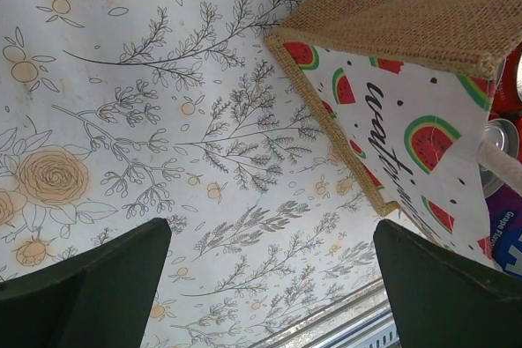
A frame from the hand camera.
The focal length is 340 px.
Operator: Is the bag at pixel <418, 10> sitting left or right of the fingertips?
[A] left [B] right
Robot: B
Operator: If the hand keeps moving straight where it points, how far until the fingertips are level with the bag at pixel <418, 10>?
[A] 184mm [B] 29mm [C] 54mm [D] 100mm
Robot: D
